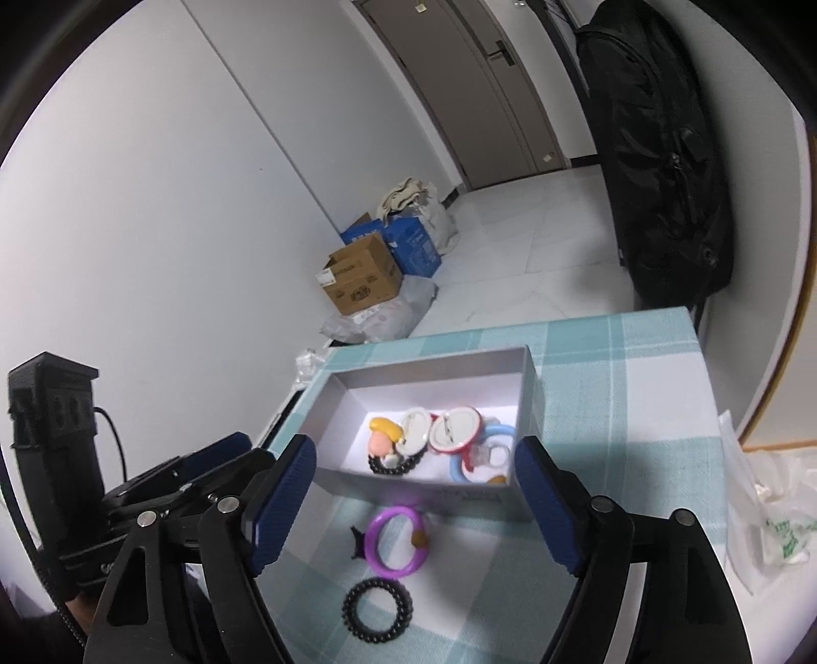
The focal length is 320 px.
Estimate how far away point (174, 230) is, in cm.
74.1
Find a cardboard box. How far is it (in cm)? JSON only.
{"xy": [407, 238], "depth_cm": 129.8}
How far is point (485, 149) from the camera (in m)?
1.980
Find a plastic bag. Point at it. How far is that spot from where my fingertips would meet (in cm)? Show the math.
Where the fingertips would meet: pixel (419, 441), depth ≈ 12.9 cm
Plastic bag: pixel (387, 321), depth ≈ 111.3 cm
Ahead = object depth - fingertip depth = 111.3 - 12.9 = 98.4 cm
Right of the fingertips ≈ -10.6 cm
Down from the fingertips ≈ -15.5 cm
Total distance = √(ahead² + right² + down²) = √(98.4² + (-10.6)² + (-15.5)²) = 100.2 cm
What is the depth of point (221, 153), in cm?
83.2
